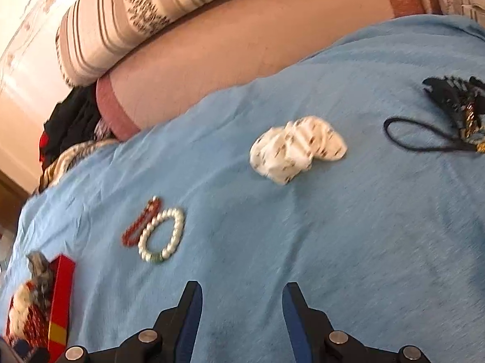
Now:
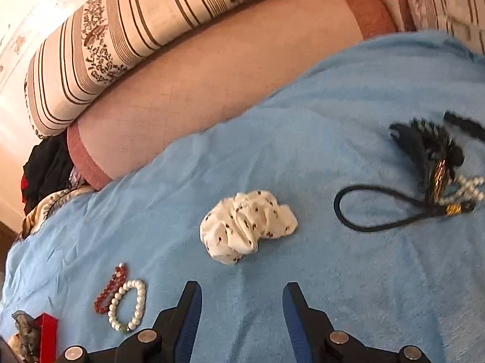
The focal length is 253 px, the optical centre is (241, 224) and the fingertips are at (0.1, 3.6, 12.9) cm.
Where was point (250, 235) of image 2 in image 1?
[308, 148]
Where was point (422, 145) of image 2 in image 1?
[453, 92]
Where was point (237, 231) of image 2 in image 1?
[296, 144]
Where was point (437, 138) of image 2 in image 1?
[464, 92]
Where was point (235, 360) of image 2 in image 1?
[287, 275]
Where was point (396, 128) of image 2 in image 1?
[429, 83]
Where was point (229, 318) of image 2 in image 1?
[280, 234]
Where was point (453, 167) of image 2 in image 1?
[479, 116]
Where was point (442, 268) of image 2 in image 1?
[480, 189]
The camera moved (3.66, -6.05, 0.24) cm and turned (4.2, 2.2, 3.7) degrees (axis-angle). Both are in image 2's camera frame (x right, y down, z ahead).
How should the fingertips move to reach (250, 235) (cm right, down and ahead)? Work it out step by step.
In image 1: (308, 148)
Lens distortion: too large to triangulate
Depth ≈ 19.8 cm
Right of the camera = (x − centre x) × depth ÷ focal length = (250 − 241) × 19.8 ÷ 253 = 0.7 cm
Down from the camera = (y − centre y) × depth ÷ focal length = (235 − 224) × 19.8 ÷ 253 = 0.9 cm
Offset = (right, down, depth) − fingertips = (0.7, 0.9, 19.8) − (0.1, 3.6, 12.9) = (0.6, -2.7, 6.9) cm
Between the fingers? no
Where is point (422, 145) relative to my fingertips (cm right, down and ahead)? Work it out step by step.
In image 1: (453, 92)
Lens distortion: too large to triangulate
Depth ≈ 16.2 cm
Right of the camera ≈ 15.0 cm
Down from the camera ≈ -6.5 cm
Offset = (right, down, depth) − fingertips = (15.0, -6.5, 16.2) − (0.1, 3.6, 12.9) = (14.9, -10.1, 3.3) cm
Between the fingers? no
